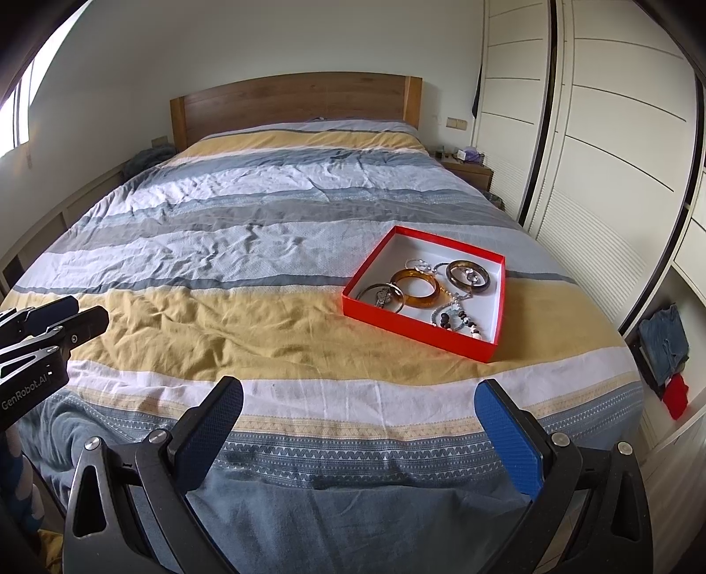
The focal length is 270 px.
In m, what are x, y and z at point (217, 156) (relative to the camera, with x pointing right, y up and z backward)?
(-0.771, 0.784, -1.185)

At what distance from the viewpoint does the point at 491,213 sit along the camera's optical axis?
66.3 centimetres

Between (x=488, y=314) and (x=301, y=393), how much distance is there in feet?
0.915

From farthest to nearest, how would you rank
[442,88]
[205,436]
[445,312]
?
1. [442,88]
2. [445,312]
3. [205,436]

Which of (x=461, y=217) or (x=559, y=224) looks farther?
(x=559, y=224)

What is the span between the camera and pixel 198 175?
0.938 meters

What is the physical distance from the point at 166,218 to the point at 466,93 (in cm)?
213.3

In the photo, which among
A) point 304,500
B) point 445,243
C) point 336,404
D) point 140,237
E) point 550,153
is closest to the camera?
point 304,500

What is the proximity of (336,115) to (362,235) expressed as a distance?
1.575m

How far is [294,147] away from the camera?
126.3 centimetres

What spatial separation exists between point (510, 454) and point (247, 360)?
0.292 meters

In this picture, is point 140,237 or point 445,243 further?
point 140,237

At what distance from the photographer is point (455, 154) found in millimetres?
1809

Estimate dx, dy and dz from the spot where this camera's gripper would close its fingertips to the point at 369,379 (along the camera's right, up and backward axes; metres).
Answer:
(0.009, -0.045, -0.148)

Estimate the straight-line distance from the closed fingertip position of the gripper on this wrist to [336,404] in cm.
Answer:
14.7

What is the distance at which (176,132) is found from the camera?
142.5cm

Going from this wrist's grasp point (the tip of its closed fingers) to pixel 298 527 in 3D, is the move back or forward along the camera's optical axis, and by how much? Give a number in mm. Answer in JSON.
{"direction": "forward", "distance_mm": 23}

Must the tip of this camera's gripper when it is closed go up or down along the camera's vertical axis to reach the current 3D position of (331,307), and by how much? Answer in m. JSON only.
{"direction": "up", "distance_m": 0.028}

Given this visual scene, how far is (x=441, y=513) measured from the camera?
171 millimetres

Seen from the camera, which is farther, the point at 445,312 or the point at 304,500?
the point at 445,312

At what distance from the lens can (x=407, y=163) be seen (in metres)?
1.049

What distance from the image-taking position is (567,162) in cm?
91.8

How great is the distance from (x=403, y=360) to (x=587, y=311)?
391 millimetres

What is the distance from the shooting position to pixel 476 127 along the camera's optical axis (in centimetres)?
168.2

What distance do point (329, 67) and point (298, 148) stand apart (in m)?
0.808

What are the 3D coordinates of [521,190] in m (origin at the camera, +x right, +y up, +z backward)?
(0.978, 0.663, -1.333)

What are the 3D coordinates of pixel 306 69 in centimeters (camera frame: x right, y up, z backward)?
(-36.4, 157.7, -132.4)
